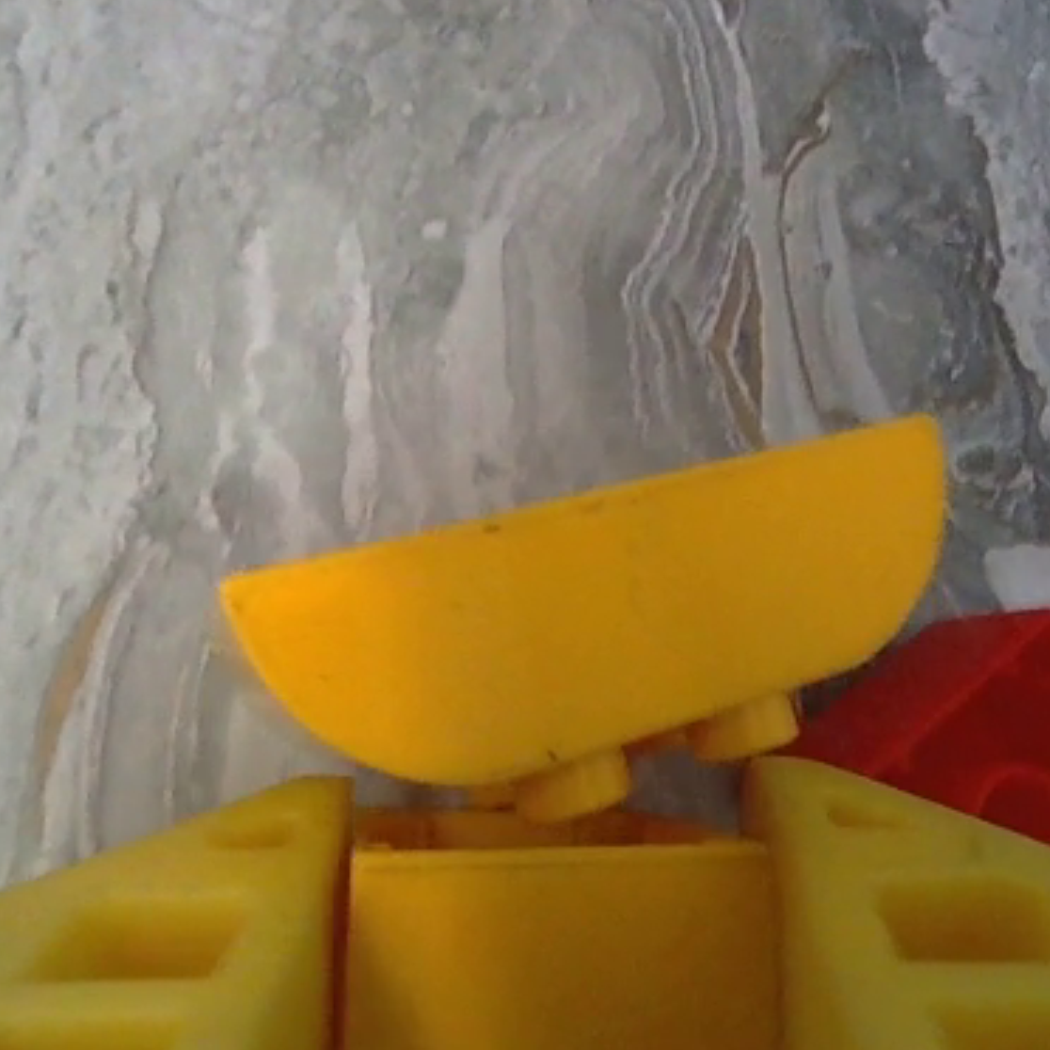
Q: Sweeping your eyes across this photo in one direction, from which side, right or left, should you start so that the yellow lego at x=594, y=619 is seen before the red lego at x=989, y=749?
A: left
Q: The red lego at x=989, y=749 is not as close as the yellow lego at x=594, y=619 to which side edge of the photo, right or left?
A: left
